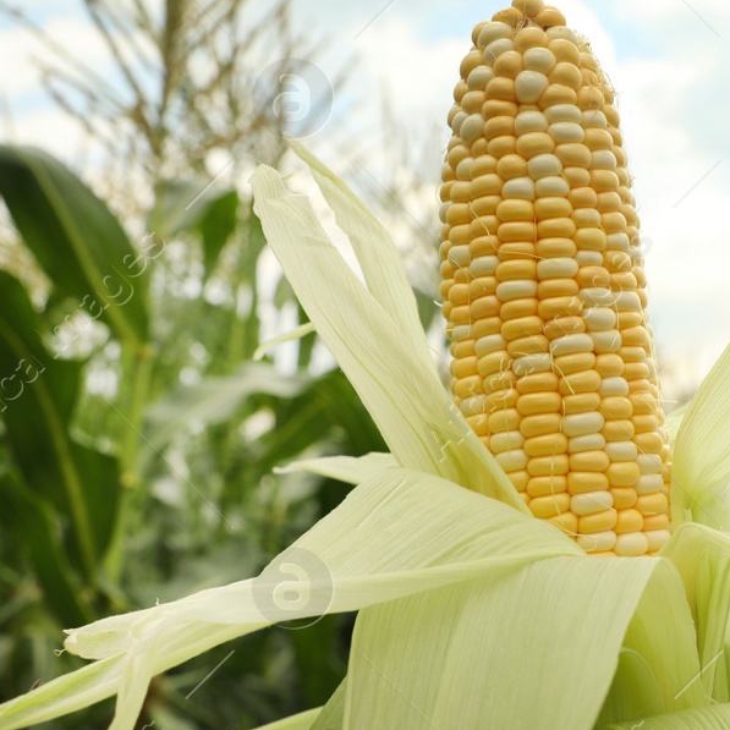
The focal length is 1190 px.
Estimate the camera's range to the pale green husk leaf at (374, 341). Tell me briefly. Looks like 28cm.
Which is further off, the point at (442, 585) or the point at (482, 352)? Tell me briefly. Looks like the point at (482, 352).
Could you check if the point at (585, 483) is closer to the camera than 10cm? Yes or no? No.
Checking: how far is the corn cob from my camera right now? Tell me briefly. Roughly 28cm.
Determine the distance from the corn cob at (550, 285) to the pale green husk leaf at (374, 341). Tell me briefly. Best guess: 4cm.
